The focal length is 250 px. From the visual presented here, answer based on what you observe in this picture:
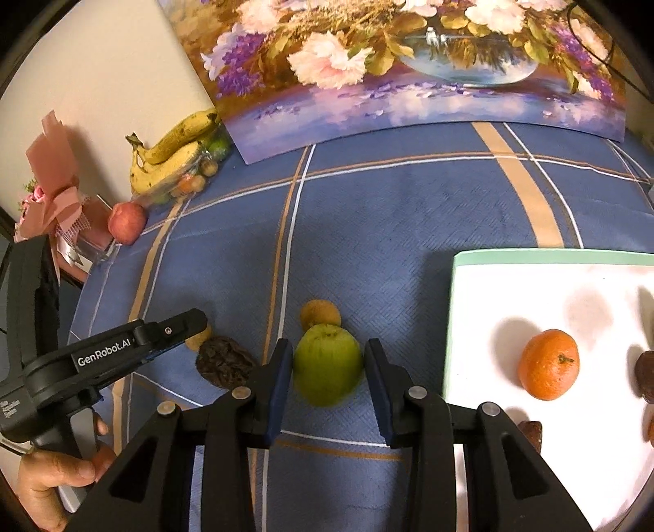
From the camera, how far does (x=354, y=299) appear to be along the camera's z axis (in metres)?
0.16

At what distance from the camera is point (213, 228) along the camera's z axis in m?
0.26

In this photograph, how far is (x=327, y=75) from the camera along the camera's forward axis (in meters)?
0.20

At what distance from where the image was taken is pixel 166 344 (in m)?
0.14

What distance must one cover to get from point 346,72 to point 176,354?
0.33 metres

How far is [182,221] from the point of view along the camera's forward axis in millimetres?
297

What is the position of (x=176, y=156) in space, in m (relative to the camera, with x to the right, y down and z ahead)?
(-0.213, -0.178, 0.280)

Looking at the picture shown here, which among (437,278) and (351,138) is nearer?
(437,278)

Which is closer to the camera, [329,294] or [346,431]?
[346,431]

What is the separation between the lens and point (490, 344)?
0.12 metres

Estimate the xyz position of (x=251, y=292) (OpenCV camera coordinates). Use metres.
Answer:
(-0.059, 0.009, 0.197)

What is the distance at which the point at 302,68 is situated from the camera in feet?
0.63

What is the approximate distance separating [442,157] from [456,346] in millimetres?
166

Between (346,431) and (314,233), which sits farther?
(314,233)

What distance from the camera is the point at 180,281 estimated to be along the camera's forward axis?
9.47 inches

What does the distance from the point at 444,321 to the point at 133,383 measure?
0.31 metres

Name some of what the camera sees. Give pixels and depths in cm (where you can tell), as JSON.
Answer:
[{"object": "dark wrinkled fruit", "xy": [224, 367], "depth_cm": 15.1}, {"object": "green fruit", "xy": [327, 368], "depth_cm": 10.5}, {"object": "small round brown fruit", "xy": [320, 313], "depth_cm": 15.2}, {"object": "flower painting", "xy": [409, 61]}]

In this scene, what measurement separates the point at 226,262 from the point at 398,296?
0.518 ft
